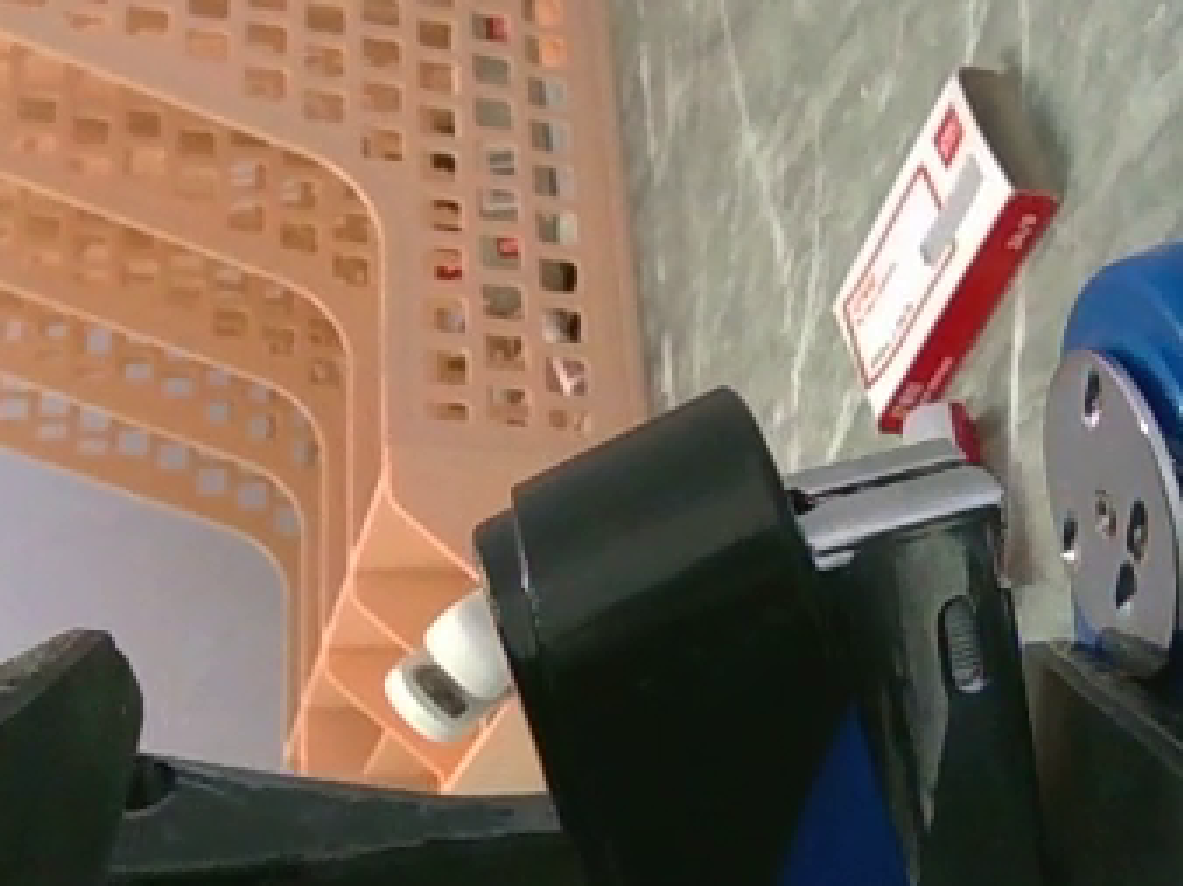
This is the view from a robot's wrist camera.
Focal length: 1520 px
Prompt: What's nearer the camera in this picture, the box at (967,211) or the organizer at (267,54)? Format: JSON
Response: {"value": "box"}

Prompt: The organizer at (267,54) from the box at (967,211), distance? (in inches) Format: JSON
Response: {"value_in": 12.8}

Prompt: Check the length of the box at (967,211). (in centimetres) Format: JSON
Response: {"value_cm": 6.9}

